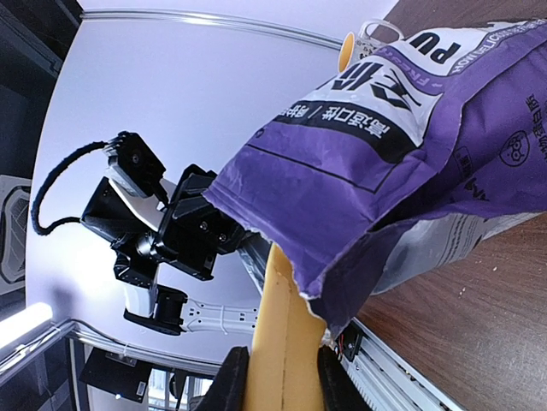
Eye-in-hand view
pixel (398,367) z distance from camera: 35.8 cm
pixel (93,338) distance from viewpoint: 69.4 cm
pixel (415,288) depth from viewpoint: 37.1 cm
distance camera to pixel (179,247): 23.2 cm
camera depth of pixel (115,157): 19.0 cm
